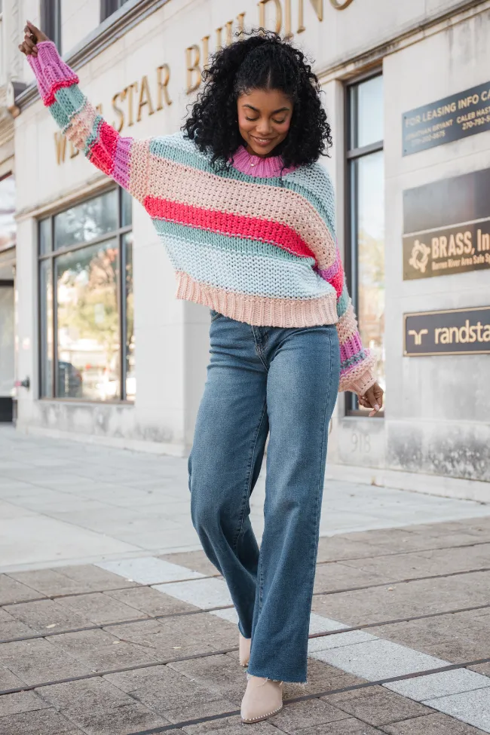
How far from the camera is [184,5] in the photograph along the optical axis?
434 inches

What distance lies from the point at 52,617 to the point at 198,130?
204 centimetres

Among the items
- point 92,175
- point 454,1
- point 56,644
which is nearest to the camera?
point 56,644

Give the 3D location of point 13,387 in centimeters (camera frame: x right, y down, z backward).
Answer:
(-444, 38, -1850)

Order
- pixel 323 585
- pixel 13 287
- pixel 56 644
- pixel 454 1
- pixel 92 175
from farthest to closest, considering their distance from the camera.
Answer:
pixel 13 287
pixel 92 175
pixel 454 1
pixel 323 585
pixel 56 644

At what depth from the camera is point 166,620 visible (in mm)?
3760

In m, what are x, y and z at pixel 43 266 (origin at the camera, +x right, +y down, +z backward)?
(-3.25, -1.63, -15.52)

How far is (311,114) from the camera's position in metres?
2.90

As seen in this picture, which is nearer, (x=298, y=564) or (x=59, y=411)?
(x=298, y=564)

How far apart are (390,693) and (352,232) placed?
6582 millimetres

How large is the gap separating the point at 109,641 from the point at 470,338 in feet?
15.0

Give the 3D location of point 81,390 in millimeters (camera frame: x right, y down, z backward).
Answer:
(-2414, 334, -14242)

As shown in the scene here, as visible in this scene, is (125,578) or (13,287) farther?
(13,287)

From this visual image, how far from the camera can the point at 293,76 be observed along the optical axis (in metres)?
2.82

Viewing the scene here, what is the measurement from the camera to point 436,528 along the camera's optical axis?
5.91 m

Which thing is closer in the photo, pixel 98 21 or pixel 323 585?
pixel 323 585

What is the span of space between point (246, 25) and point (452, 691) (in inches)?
329

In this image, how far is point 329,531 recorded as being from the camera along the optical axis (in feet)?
19.3

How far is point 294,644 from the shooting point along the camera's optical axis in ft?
9.06

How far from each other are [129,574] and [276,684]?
6.51 feet

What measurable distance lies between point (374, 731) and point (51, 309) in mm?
13352

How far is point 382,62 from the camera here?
8266 millimetres

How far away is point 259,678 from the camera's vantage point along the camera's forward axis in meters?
2.74
